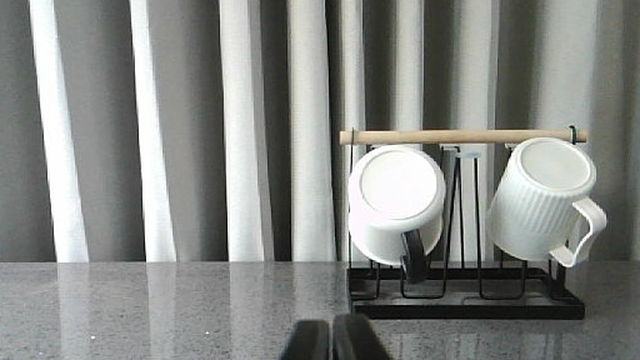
Can I get the width of the cup at (540,199), in millimeters?
97 mm
